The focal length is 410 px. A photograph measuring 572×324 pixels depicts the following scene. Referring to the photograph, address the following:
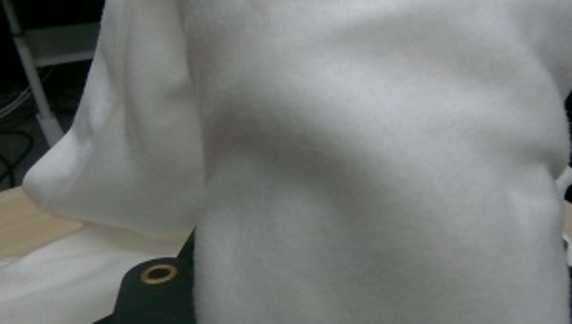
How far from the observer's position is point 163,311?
0.229 feet

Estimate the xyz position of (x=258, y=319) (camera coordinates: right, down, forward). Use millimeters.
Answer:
(-4, 24, 62)

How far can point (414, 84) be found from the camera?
0.202 feet

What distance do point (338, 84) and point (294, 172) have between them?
0.58 inches

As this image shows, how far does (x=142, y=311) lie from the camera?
6.9cm

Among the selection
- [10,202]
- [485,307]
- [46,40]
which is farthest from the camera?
[46,40]

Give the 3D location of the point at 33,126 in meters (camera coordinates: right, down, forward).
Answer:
(-1.060, -0.147, 1.824)

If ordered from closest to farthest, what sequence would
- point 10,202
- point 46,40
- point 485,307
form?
point 485,307
point 10,202
point 46,40

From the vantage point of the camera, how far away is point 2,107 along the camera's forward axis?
195.1 cm

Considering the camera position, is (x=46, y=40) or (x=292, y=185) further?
(x=46, y=40)

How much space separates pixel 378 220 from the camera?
5.6cm

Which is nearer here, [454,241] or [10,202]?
[454,241]

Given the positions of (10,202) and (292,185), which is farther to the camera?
(10,202)

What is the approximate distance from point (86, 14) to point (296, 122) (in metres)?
2.137

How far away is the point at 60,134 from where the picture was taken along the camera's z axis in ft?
5.673

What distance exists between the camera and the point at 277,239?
0.063 metres

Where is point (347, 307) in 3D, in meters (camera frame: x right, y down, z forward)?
(0.009, 0.021, 0.057)

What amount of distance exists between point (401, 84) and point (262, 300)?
39mm

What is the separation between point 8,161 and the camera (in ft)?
5.315

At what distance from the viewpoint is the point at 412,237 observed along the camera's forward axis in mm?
54

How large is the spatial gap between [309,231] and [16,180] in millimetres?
1751

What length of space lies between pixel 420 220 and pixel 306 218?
17 mm

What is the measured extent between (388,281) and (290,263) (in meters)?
0.015
